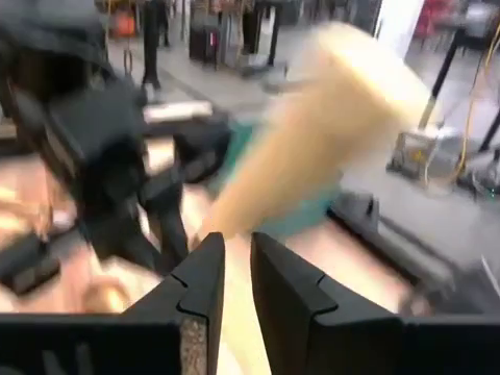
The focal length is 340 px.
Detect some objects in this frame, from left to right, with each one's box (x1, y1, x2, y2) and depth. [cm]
round wooden object: [82, 278, 131, 314], 31.2 cm
teal bin: [208, 121, 339, 240], 44.5 cm

